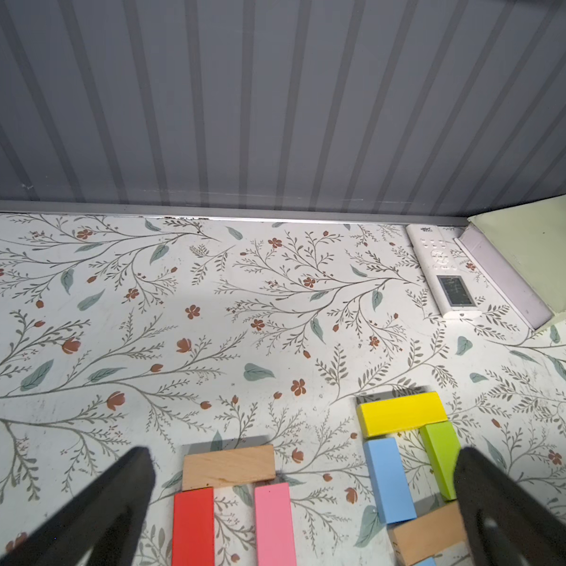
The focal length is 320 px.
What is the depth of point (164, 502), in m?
0.26
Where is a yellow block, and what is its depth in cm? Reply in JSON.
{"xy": [404, 413], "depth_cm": 32.0}
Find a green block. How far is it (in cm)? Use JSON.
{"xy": [439, 435], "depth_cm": 31.2}
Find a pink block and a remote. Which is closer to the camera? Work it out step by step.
Pink block: pixel (275, 545), depth ≈ 24.0 cm
Remote: pixel (454, 301), depth ≈ 41.7 cm
Comparison: 24.0 < 41.7
Answer: pink block
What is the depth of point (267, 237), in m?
0.45
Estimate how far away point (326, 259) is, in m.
0.44
